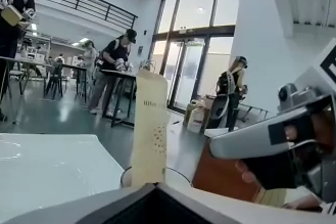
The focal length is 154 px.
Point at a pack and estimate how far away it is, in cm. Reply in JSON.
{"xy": [150, 130], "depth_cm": 17.4}
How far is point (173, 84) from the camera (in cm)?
498.4
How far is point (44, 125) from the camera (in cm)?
148.0
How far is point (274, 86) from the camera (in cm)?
265.8
